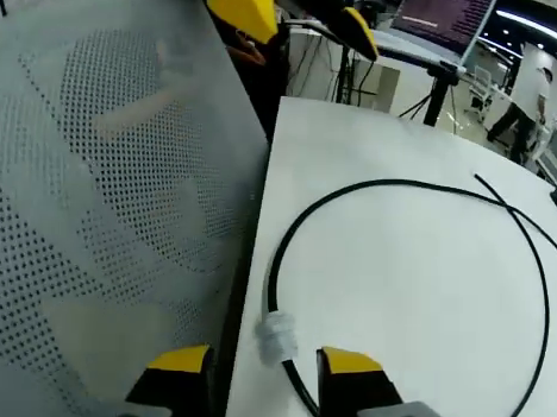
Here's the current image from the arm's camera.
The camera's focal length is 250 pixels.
Which is the closer of the two, the spot at pixel column 419, row 302 or the spot at pixel column 389, row 156?
spot at pixel column 419, row 302
Estimate the camera's range to the spot at pixel column 389, row 227. (Unit: cm) Round it. Digits only.
23
Distance from camera: which is greater, the spot at pixel column 382, row 76 or the spot at pixel column 375, row 235?
spot at pixel column 382, row 76
Checking: how far is the spot at pixel column 469, row 327 from my camera right now, in cm? Round it. Digits only.
16
I'm wondering how far the spot at pixel column 389, row 156 is from the spot at pixel column 469, row 327. (Unit: cm) Round it. Digits only.
24
